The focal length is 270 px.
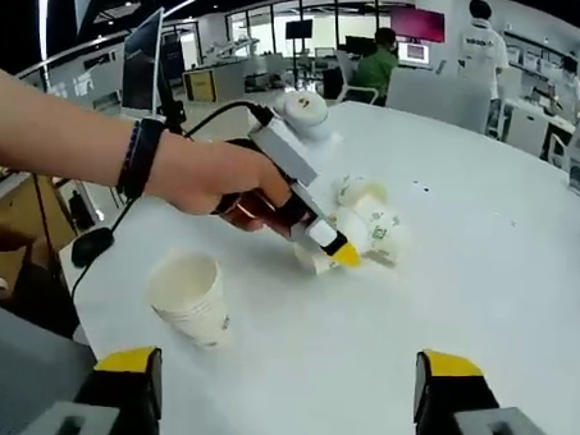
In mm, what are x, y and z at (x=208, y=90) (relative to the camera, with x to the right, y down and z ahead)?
(-1410, -2217, 4153)

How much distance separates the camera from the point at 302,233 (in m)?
0.281

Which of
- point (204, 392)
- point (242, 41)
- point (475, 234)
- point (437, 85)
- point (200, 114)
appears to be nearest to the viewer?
point (204, 392)

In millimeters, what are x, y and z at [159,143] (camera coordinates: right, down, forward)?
(-102, -58, 188)

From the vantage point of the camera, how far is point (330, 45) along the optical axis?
14.800ft

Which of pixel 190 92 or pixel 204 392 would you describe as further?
pixel 190 92

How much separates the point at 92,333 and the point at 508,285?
599mm

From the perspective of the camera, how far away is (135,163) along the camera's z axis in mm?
179

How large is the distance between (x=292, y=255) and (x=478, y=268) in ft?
0.933

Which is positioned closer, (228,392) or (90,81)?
(228,392)

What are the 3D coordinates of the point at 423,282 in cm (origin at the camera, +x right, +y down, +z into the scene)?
(17.8, 8.6, 32.3)

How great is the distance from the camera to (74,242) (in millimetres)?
399

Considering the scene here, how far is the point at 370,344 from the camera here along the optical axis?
10.29 inches

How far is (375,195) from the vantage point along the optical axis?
1.286 feet

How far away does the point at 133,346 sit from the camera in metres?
0.264

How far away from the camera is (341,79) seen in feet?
11.224

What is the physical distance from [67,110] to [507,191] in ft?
2.566

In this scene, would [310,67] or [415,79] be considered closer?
[415,79]

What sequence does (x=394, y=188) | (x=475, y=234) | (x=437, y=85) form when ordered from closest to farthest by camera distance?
(x=475, y=234) < (x=394, y=188) < (x=437, y=85)

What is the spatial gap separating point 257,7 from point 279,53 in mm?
1416

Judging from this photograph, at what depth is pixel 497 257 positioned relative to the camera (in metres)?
0.339

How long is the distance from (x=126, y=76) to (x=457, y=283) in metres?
0.894

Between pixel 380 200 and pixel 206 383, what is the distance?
1.134ft
